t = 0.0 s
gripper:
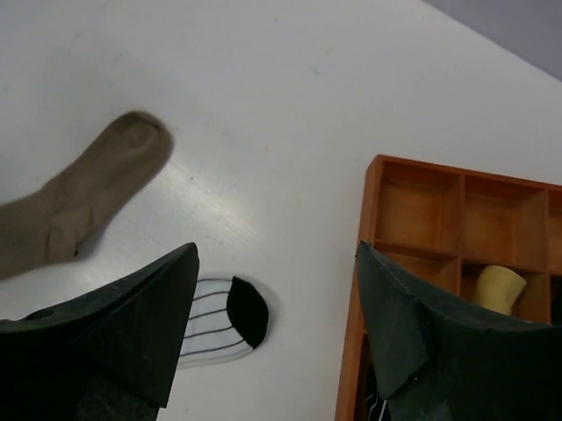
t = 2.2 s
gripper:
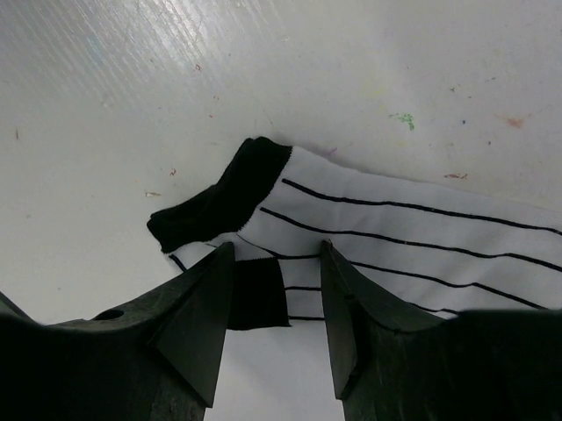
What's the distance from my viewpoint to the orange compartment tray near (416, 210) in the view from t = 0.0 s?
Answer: 37.8 centimeters
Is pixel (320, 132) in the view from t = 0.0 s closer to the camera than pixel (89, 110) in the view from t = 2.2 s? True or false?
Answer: False
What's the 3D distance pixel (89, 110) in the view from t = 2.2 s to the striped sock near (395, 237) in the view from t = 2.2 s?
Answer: 13.1 centimeters
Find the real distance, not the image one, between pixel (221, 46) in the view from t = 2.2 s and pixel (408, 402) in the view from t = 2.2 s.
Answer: 11.8 centimeters
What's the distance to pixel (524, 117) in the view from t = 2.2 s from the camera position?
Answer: 12.5 centimeters
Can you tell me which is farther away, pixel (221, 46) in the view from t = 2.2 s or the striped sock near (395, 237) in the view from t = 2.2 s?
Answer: The striped sock near (395, 237) in the view from t = 2.2 s
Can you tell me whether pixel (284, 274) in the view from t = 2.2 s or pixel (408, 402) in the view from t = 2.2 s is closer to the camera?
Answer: Pixel (408, 402) in the view from t = 2.2 s
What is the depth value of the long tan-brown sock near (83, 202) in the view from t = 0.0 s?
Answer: 37.8 centimeters
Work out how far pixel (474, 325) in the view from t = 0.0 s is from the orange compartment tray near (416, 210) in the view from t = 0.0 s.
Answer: 33.3 centimeters
